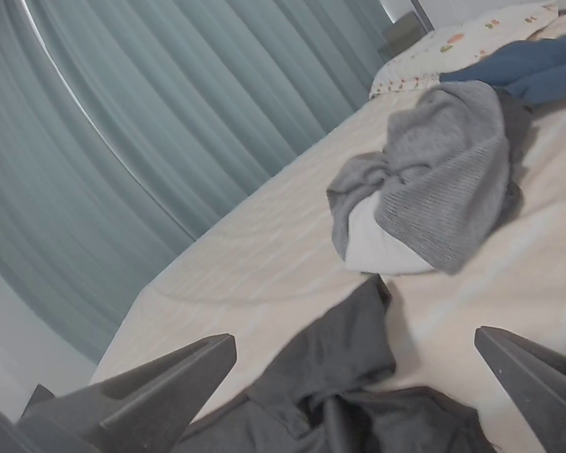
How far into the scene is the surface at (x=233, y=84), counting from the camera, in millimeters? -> 1282 millimeters
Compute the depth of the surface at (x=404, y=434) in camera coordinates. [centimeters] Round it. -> 12 centimeters
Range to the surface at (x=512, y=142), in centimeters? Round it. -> 19 centimeters
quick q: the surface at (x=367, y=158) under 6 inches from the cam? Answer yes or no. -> no
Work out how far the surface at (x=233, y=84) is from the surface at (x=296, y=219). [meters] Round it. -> 1.08 meters
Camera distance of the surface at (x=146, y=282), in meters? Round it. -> 1.71 meters
